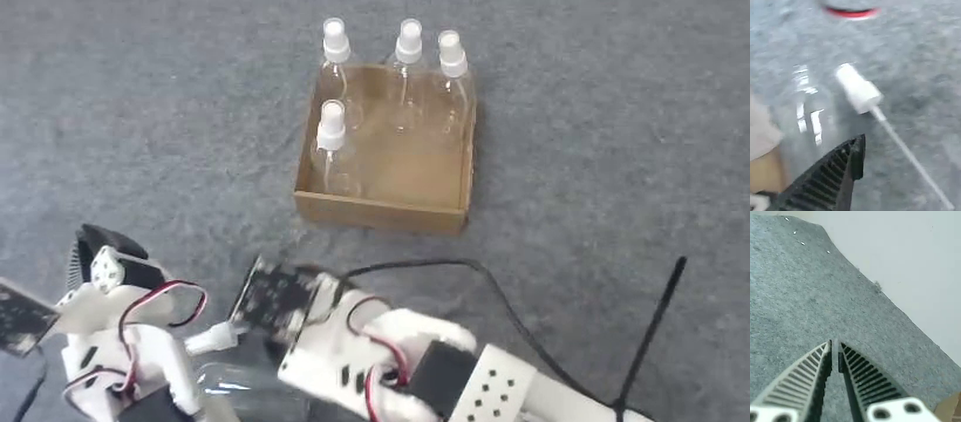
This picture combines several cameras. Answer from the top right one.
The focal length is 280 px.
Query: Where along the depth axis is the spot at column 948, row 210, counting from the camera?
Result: 21.3 centimetres from the camera.
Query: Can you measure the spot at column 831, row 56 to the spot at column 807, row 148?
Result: About 8.7 centimetres, straight-line.
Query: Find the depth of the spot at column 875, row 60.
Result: Roughly 26.1 centimetres.
